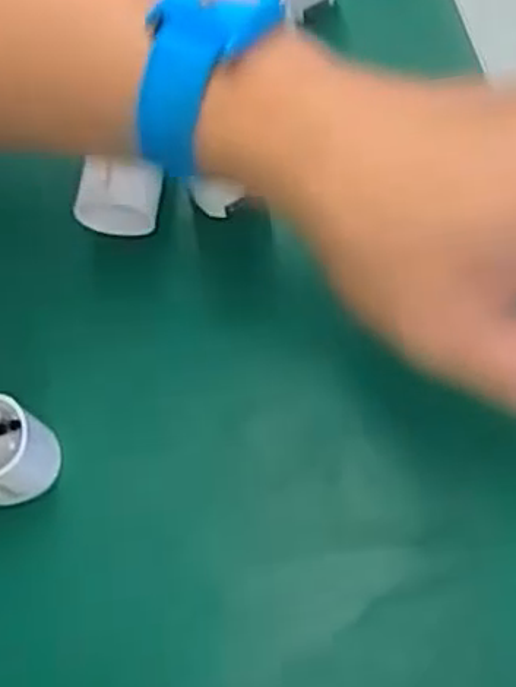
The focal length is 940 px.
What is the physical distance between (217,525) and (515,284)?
15.7 cm

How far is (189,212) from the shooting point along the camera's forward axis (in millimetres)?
376

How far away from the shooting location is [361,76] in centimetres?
26.3

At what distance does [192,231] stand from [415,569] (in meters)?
0.153

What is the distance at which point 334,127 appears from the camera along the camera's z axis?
9.98 inches

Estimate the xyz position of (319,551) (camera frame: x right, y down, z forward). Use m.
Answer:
(0.021, 0.070, 0.332)

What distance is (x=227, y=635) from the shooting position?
1.088 ft

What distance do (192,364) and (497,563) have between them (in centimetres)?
13.4

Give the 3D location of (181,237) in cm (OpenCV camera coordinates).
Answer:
(-3.0, -4.3, 37.8)

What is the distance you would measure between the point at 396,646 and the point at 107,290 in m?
0.173

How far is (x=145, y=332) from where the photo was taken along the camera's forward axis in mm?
380

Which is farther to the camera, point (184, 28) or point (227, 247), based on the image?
point (227, 247)

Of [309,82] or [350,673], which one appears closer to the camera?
[309,82]

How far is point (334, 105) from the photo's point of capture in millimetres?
256

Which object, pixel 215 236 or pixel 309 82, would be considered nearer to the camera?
pixel 309 82

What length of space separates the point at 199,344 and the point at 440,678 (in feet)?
0.481

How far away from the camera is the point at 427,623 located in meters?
0.315

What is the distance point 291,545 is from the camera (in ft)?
1.104

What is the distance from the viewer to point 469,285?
0.240 metres

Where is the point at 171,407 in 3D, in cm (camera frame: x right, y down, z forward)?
(-3.2, 2.3, 37.0)

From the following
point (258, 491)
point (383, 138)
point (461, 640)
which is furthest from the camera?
point (258, 491)

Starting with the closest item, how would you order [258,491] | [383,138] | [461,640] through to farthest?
[383,138] < [461,640] < [258,491]

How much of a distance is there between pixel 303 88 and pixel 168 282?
0.137 m
